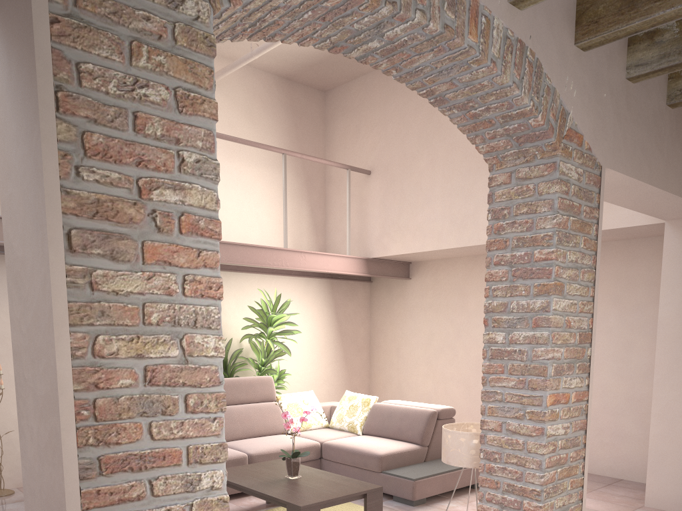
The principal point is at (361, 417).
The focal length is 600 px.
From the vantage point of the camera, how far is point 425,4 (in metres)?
2.10

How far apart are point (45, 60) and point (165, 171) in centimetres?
33

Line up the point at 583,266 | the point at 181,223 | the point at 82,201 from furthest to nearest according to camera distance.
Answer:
the point at 583,266
the point at 181,223
the point at 82,201

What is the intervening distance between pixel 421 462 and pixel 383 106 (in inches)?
159

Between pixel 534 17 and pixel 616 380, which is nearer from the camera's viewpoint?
pixel 534 17

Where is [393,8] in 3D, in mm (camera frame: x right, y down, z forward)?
(106, -1354, 2003)

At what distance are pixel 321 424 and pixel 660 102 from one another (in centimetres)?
395

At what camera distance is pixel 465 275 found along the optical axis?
22.6 feet

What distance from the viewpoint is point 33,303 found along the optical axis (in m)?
1.49

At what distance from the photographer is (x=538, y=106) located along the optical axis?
104 inches

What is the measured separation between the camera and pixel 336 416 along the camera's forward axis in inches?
244

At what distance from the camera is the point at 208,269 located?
5.43ft

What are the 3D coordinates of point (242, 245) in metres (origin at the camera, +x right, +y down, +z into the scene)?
(-1.16, -1.66, 5.87)

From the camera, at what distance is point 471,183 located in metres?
5.91

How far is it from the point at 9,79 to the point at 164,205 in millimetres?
452

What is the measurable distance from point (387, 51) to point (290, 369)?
5117 mm

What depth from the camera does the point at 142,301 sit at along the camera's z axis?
5.06ft

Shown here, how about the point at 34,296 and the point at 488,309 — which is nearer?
the point at 34,296

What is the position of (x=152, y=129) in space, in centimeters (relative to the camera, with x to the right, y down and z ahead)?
(-52, -72, 150)

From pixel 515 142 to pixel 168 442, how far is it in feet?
7.29

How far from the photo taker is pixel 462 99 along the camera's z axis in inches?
105

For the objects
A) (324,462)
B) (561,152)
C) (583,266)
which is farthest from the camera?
(324,462)
